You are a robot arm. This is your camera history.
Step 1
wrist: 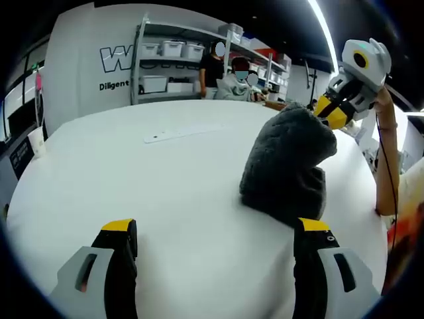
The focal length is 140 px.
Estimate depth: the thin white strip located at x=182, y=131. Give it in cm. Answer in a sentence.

Seen from the camera, the thin white strip located at x=182, y=131 lies at a depth of 37.1 cm.

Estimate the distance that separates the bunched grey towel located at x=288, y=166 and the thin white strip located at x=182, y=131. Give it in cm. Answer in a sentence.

Going straight from the bunched grey towel located at x=288, y=166 to the thin white strip located at x=182, y=131 covers 30.1 cm.

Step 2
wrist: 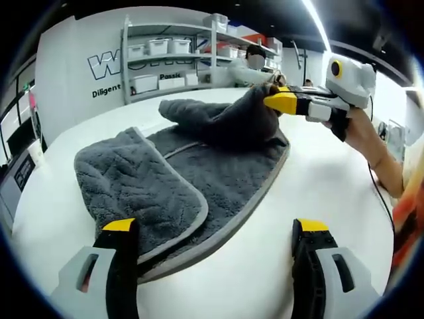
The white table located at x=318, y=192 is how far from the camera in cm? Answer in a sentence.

In this image, the depth of the white table located at x=318, y=192 is roughly 15.0 cm.

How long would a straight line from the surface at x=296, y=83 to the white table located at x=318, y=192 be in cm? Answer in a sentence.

The direct distance between the surface at x=296, y=83 and the white table located at x=318, y=192 works out to 581.6 cm.

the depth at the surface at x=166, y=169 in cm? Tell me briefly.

The surface at x=166, y=169 is at a depth of 17.4 cm.

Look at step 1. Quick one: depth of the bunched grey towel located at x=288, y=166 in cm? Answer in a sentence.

Seen from the camera, the bunched grey towel located at x=288, y=166 lies at a depth of 13.2 cm.

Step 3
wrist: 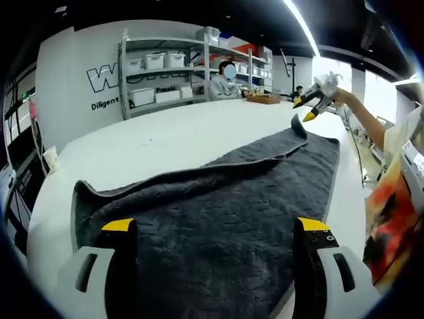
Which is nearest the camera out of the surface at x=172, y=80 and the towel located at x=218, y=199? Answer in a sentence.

Comparing the surface at x=172, y=80 and the towel located at x=218, y=199, the smaller distance from the camera belongs to the towel located at x=218, y=199.

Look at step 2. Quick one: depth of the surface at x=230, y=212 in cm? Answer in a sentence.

The surface at x=230, y=212 has a depth from the camera of 13.3 cm.

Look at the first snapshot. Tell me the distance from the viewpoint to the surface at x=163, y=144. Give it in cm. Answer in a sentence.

Along the camera's viewing axis, the surface at x=163, y=144 is 29.7 cm out.

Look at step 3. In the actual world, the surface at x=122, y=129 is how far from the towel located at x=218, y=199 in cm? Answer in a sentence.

Taking depth into account, the surface at x=122, y=129 and the towel located at x=218, y=199 are 65.2 cm apart.

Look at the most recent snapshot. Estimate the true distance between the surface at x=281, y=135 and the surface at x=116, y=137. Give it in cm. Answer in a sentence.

The straight-line distance between the surface at x=281, y=135 and the surface at x=116, y=137 is 64.5 cm.

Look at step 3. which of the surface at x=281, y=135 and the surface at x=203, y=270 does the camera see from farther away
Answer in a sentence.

Of the two, the surface at x=281, y=135 and the surface at x=203, y=270, the farther is the surface at x=281, y=135.

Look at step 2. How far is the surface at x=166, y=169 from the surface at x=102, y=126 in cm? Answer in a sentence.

The distance separating the surface at x=166, y=169 and the surface at x=102, y=126 is roughly 45.5 cm.

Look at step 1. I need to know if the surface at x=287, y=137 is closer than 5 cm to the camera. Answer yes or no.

No.

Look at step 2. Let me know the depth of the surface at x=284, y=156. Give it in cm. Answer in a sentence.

Along the camera's viewing axis, the surface at x=284, y=156 is 21.9 cm out.

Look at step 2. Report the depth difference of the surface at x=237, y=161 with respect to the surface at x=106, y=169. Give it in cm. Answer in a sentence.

Compared with the surface at x=106, y=169, the surface at x=237, y=161 is farther from the lens by 8.7 cm.

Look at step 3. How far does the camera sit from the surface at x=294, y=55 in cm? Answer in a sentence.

From where the picture was taken, the surface at x=294, y=55 is about 380.2 cm away.

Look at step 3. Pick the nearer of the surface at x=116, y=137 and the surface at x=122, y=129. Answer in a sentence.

Comparing the surface at x=116, y=137 with the surface at x=122, y=129, the nearer to the camera is the surface at x=116, y=137.

